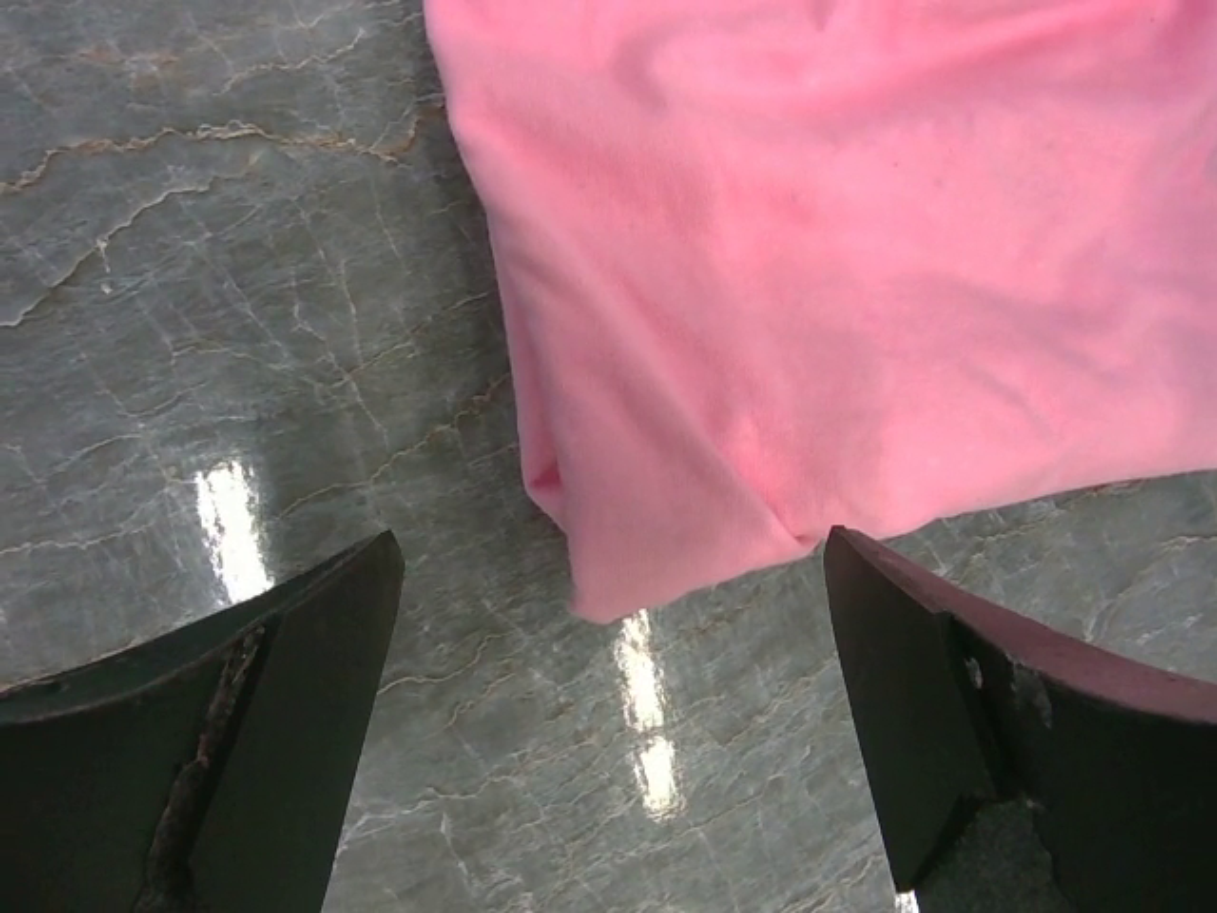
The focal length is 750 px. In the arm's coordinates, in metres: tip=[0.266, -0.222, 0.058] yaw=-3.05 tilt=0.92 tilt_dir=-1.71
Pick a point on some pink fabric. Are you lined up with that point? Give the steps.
Pink fabric: pixel (864, 265)
Where the gripper would land if it went straight down: (575, 538)
Offset right in the picture ≈ 0.075 m
Offset up in the picture ≈ 0.068 m
Picture right, in the arm's axes = (cos(yaw), sin(yaw)) = (cos(-3.05), sin(-3.05)) = (-0.996, -0.091)
Picture up, in the arm's axes = (-sin(yaw), cos(yaw)) = (0.091, -0.996)
Move = offset right × picture right + offset up × picture up = 0.075 × (-0.996, -0.091) + 0.068 × (0.091, -0.996) = (-0.069, -0.075) m
Target = tip + move = (0.266, -0.222) + (-0.069, -0.075) = (0.197, -0.297) m
Distance to move = √((-0.069)² + (-0.075)²) = 0.102 m
Lined up (within 0.02 m)? 0.102 ≥ 0.02, so no
